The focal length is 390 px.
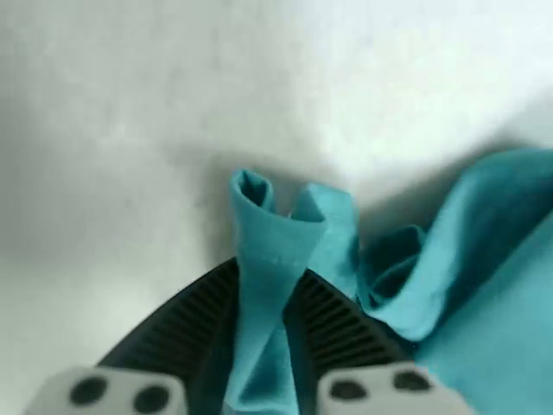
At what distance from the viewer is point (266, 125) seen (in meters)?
0.132

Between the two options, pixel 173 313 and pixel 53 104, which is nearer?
pixel 173 313

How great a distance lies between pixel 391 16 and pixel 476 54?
29mm

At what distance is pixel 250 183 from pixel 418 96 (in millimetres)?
62

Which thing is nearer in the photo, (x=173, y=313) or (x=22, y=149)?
(x=173, y=313)

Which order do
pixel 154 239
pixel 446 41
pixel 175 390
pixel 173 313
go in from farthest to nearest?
pixel 154 239
pixel 446 41
pixel 173 313
pixel 175 390

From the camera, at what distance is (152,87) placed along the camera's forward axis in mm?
128

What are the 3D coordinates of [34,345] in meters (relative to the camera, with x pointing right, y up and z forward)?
(-0.116, -0.063, 0.180)

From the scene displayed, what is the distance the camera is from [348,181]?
0.460 feet

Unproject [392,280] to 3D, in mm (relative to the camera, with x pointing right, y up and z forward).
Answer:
(38, -26, 137)

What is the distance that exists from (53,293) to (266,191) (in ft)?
0.358

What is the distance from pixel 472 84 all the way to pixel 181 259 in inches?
4.82

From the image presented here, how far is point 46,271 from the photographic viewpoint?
0.162m

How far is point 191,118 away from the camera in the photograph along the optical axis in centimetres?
13.2

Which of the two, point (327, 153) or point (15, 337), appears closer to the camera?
point (327, 153)

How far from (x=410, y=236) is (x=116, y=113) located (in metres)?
0.112

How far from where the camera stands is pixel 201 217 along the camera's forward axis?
5.85 inches

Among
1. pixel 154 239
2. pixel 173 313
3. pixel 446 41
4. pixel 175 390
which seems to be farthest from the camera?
pixel 154 239

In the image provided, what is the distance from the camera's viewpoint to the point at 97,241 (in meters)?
0.155

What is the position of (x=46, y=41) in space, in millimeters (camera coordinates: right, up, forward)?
(-76, 52, 123)

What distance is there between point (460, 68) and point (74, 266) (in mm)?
161

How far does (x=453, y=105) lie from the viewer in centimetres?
12.7

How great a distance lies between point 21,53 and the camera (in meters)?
0.124
